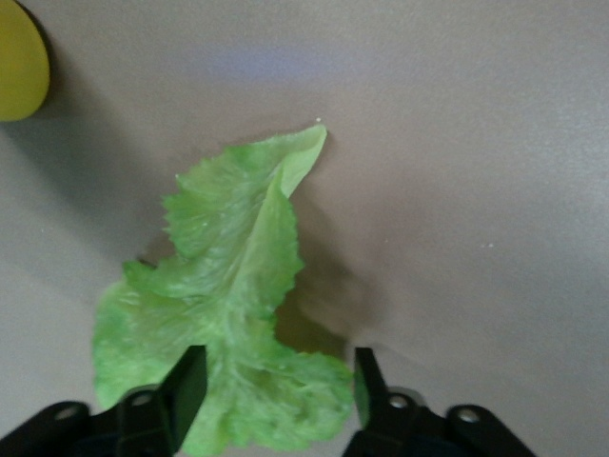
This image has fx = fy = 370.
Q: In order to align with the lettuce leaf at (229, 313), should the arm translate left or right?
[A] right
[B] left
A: [B]
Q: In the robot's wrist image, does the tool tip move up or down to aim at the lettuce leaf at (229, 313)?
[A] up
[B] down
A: [A]
